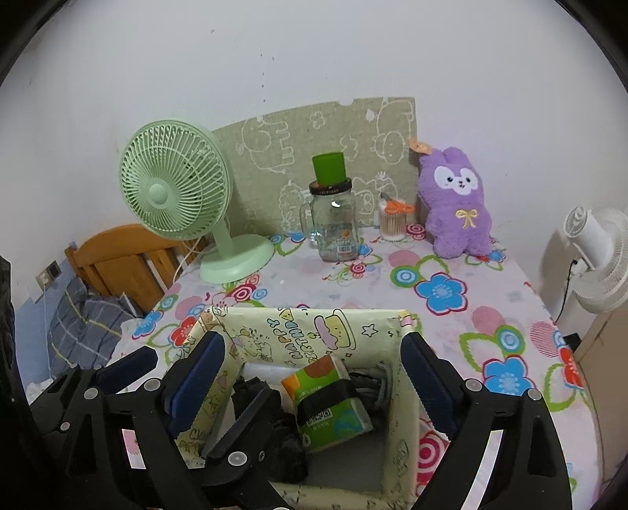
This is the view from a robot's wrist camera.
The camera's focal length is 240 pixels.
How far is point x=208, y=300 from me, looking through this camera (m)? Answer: Around 0.411 meters.
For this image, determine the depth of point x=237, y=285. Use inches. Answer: Around 17.2 inches.
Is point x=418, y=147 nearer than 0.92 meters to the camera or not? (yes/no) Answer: Yes
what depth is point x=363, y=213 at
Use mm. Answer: I'd say 526 millimeters.
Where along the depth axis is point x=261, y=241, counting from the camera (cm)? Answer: I'd say 52.7 centimeters.
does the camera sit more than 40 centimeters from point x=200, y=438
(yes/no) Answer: No
